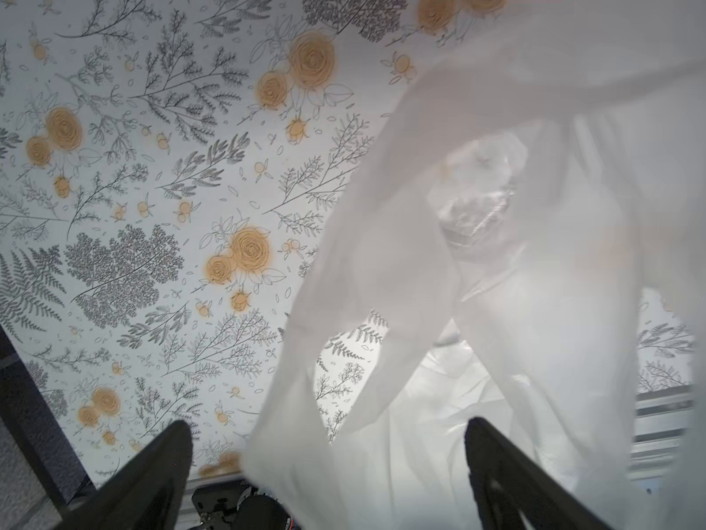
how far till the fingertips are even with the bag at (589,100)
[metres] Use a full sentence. The axial distance from the jaws to the bag at (589,100) is 0.21 metres.
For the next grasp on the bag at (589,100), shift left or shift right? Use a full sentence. With respect to the fingers, the bag at (589,100) is located on the right.
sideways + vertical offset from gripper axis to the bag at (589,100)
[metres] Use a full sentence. It's 0.21 metres to the right and 0.09 metres up in the gripper's frame.
